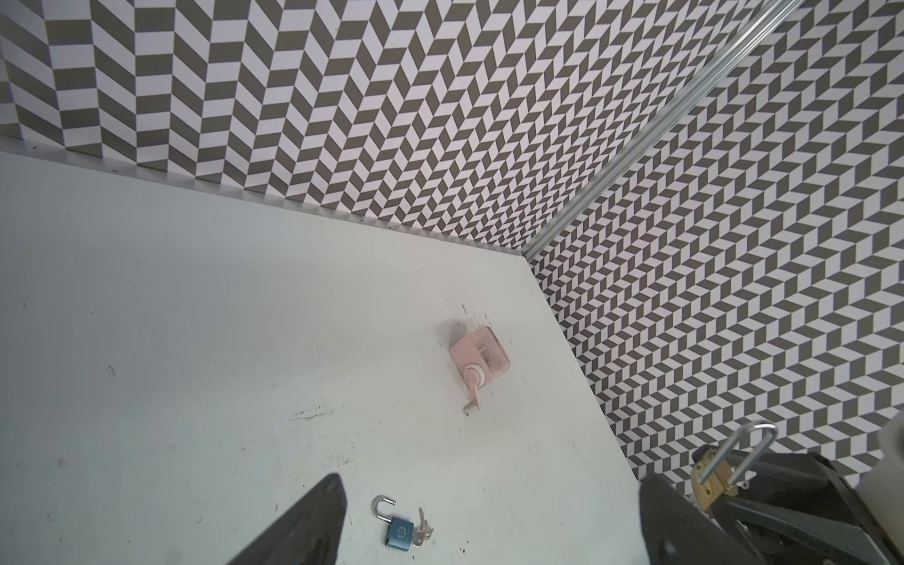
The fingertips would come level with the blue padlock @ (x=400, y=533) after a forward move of 5 in.
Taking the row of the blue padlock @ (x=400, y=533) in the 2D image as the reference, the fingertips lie above it.
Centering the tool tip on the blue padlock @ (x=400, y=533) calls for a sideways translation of 4 in to the left.
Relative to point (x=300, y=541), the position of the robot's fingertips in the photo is higher.
